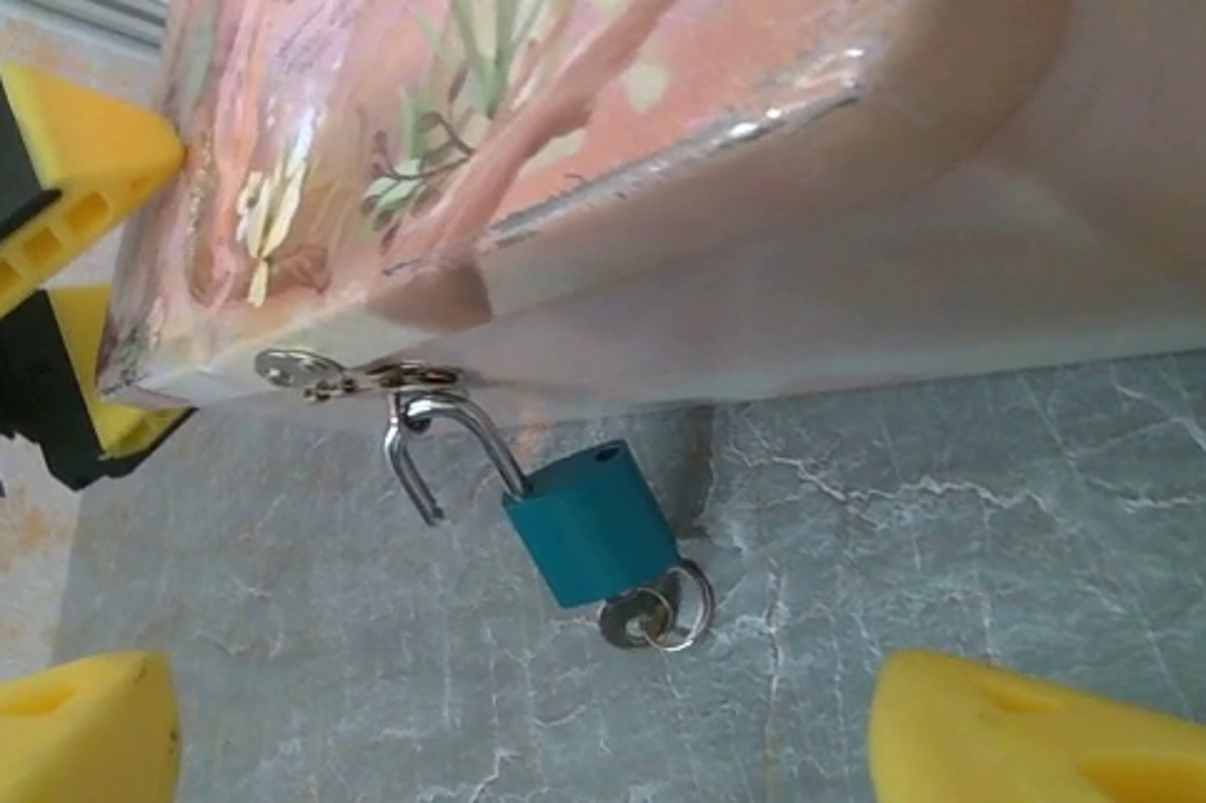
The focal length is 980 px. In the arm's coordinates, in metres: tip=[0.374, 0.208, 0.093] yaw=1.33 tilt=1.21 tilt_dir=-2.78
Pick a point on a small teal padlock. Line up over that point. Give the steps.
Small teal padlock: pixel (591, 524)
Spot straight below the gripper: (988, 715)
Offset right in the picture ≈ -0.049 m
Offset up in the picture ≈ 0.032 m
Picture right, in the arm's axes = (cos(yaw), sin(yaw)) = (cos(1.33), sin(1.33)) = (0.238, 0.971)
Picture up, in the arm's axes = (-sin(yaw), cos(yaw)) = (-0.971, 0.238)
Move = offset right · picture right + offset up · picture up = -0.049 · (0.238, 0.971) + 0.032 · (-0.971, 0.238) = (-0.043, -0.040) m
Goal = tip + move = (0.374, 0.208) + (-0.043, -0.040) = (0.331, 0.168) m
Distance to move = √((-0.043)² + (-0.040)²) = 0.059 m
Lined up before the move (within 0.02 m)? 0.059 ≥ 0.02, so no
